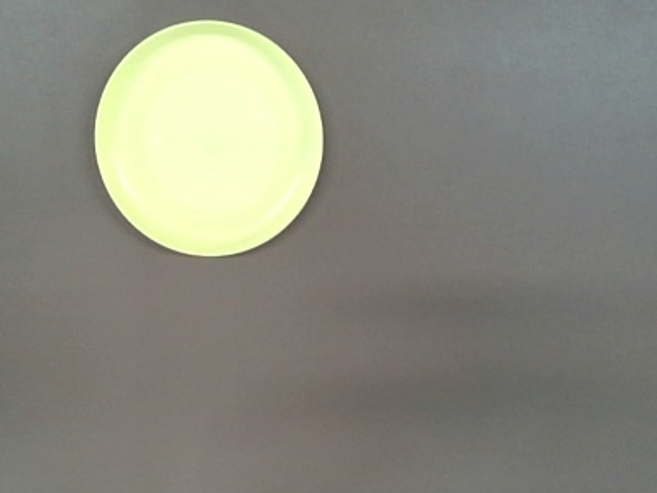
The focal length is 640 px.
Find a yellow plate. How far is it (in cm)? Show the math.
Pixel: (207, 117)
Opposite edges: (209, 22), (209, 255)
Size in pixels = 255 - 22 = 233 px
Actual size ~ 18.4 cm
Distance = focal length * actual size / size in pixels = 640 * 18.4 / 233 = 50.5 cm
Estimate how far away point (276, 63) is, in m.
0.504
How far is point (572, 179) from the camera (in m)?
0.560
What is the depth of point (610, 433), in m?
0.640
